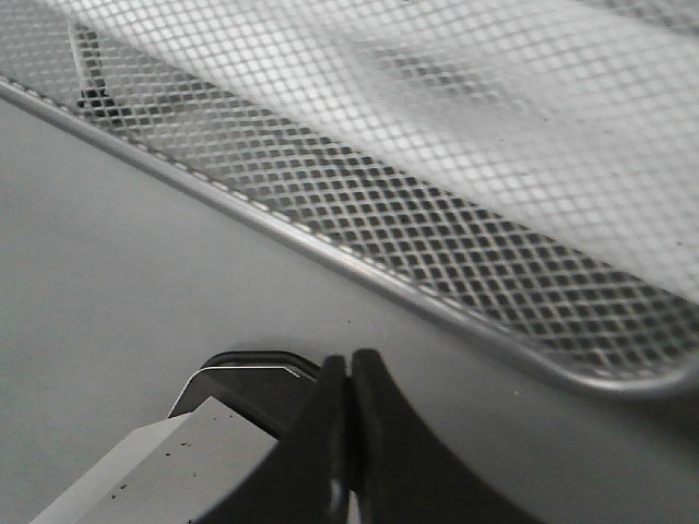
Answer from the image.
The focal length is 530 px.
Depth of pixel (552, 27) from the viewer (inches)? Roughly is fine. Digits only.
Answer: 9
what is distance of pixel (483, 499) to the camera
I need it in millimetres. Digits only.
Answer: 64
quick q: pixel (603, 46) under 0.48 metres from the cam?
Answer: Yep
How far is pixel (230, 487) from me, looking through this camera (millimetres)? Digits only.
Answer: 546
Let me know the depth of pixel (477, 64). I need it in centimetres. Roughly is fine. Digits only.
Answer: 23
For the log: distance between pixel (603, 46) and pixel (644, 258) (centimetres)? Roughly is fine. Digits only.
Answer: 9
